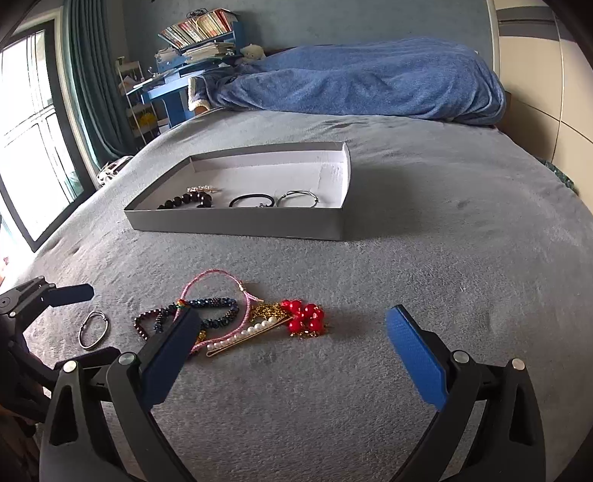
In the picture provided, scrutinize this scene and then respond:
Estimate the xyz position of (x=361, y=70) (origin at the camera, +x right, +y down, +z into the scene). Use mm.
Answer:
(269, -695, 741)

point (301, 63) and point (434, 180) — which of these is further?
point (301, 63)

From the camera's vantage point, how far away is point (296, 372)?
133 millimetres

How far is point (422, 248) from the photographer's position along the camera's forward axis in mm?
202

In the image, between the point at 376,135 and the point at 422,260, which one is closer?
the point at 422,260

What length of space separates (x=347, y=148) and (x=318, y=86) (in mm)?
661

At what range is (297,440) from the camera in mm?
96

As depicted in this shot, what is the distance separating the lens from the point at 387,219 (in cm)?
24.2

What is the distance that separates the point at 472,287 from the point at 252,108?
1.03 m

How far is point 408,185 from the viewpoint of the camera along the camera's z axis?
29.5 centimetres

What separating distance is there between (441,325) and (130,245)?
35.7cm

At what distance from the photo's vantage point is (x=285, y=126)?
0.59 meters

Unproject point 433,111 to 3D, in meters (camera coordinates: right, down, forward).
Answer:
(0.488, -0.461, 0.636)

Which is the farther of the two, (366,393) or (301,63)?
(301,63)

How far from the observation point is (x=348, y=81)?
734 millimetres

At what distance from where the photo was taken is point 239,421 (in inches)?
4.20

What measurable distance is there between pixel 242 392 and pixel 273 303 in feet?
0.24
